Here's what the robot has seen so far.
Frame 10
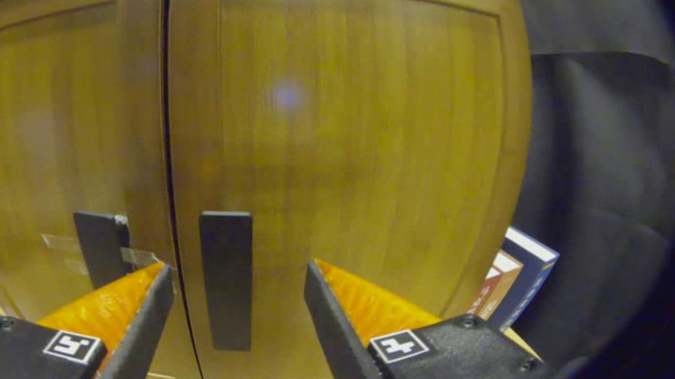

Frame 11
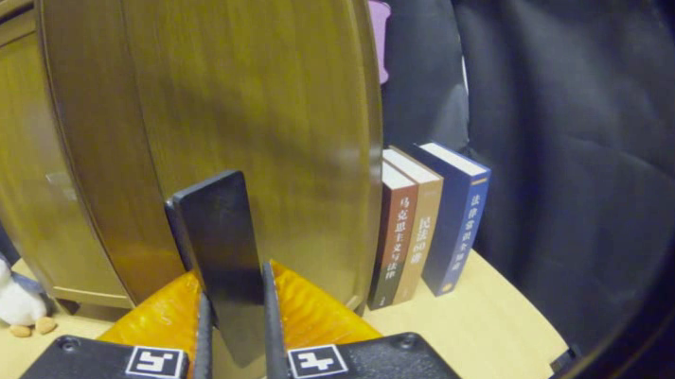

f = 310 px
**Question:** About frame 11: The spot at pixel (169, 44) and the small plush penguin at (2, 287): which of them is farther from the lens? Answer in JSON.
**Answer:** {"result": "small plush penguin at (2, 287)"}

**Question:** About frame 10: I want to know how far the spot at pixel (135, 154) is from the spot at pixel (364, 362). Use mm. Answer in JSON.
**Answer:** {"result_mm": 180}

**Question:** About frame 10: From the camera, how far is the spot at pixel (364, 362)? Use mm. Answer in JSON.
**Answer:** {"result_mm": 79}

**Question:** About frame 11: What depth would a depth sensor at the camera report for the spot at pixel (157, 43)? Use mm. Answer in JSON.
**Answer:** {"result_mm": 98}

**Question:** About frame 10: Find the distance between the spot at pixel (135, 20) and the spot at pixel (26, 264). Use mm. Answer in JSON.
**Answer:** {"result_mm": 275}

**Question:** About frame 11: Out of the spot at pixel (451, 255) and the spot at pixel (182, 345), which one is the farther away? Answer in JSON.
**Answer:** {"result": "spot at pixel (451, 255)"}

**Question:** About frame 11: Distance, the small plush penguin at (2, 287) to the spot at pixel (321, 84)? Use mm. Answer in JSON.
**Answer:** {"result_mm": 649}

